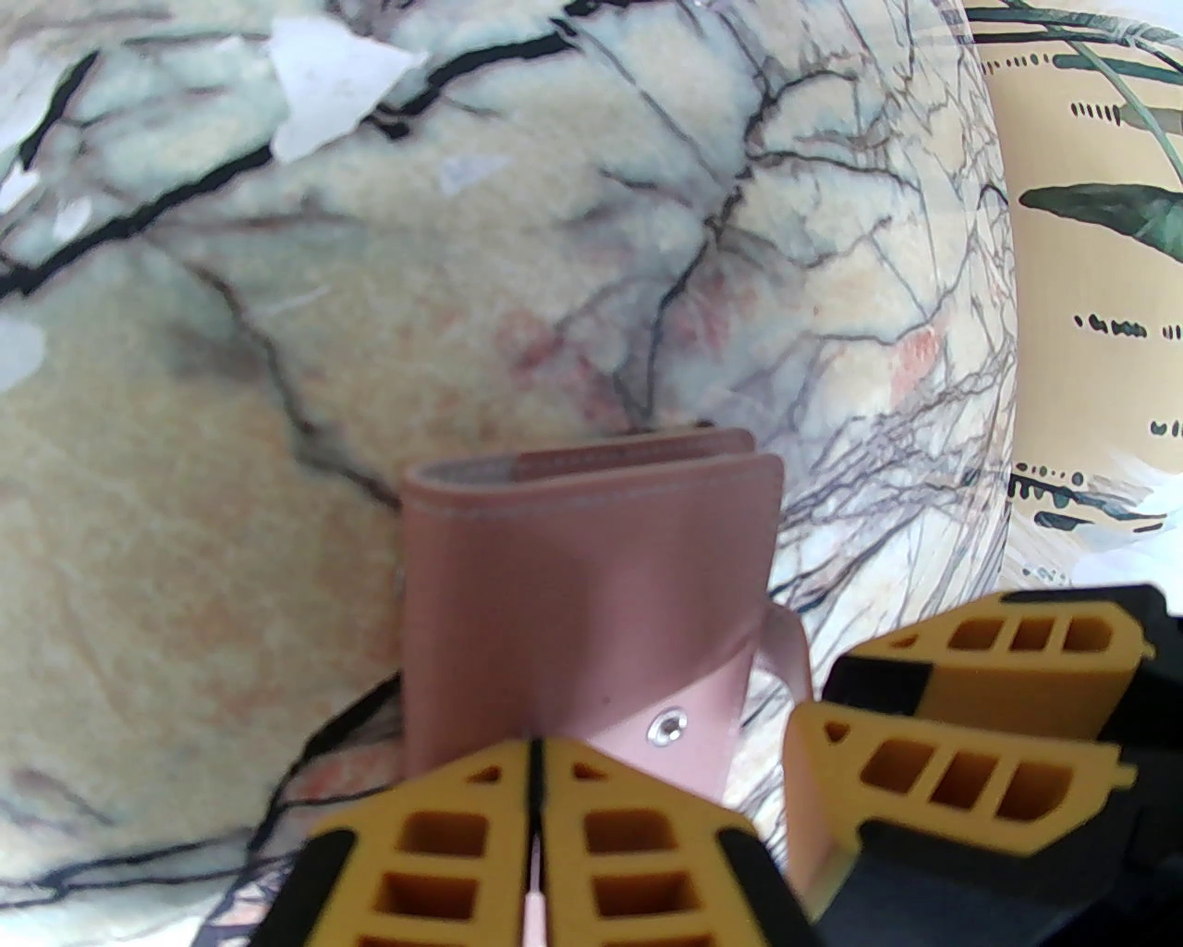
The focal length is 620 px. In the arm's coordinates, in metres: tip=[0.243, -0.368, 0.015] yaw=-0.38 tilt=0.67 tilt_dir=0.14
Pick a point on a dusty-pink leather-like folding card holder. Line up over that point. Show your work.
Dusty-pink leather-like folding card holder: at (589, 590)
Going straight down, the gripper lands at: (475, 714)
Offset right in the picture: about 0.009 m
Offset up in the picture: about 0.027 m
Picture right, in the arm's axes = (cos(yaw), sin(yaw)) = (cos(-0.38), sin(-0.38)) = (0.929, -0.371)
Picture up, in the arm's axes = (-sin(yaw), cos(yaw)) = (0.371, 0.929)
Move = offset right * picture right + offset up * picture up = 0.009 * (0.929, -0.371) + 0.027 * (0.371, 0.929) = (0.018, 0.022) m
New position = tip + move = (0.243, -0.368) + (0.018, 0.022) = (0.261, -0.346) m
Distance to move = sqrt(0.018^2 + 0.022^2) = 0.028 m
Lined up already (within 0.02 m)? 0.028 >= 0.02, so no
